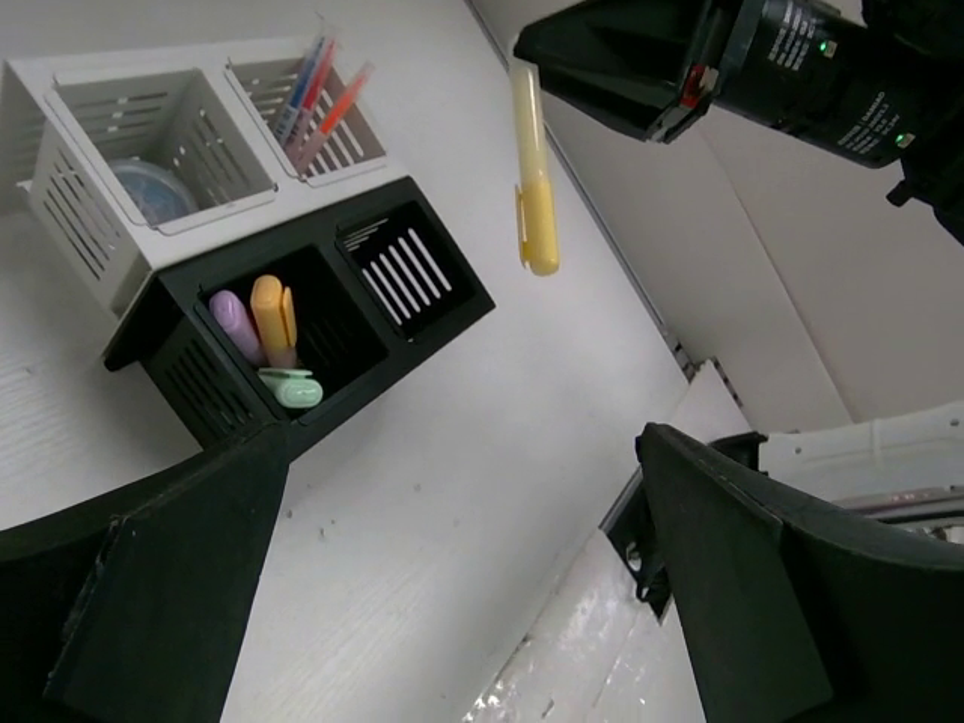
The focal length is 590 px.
<question>What does the black bin at (329, 255) measure across? Use a full sentence.</question>
<answer>The breadth of the black bin at (329, 255) is about 10.5 centimeters.</answer>
<question>what is distance of the yellow marker at (533, 196) to the camera
Use a full sentence.</question>
<answer>The yellow marker at (533, 196) is at a depth of 27.9 centimeters.</answer>
<question>Report the depth value at the red-orange pen at (347, 101). Use a full sentence.</question>
<answer>By my estimate, the red-orange pen at (347, 101) is 37.8 centimeters from the camera.</answer>
<question>Measure the straight-line distance from the red-orange pen at (347, 101) to the black bin at (329, 255). Use a full sentence.</question>
<answer>A straight line from the red-orange pen at (347, 101) to the black bin at (329, 255) would be 11.8 centimeters long.</answer>
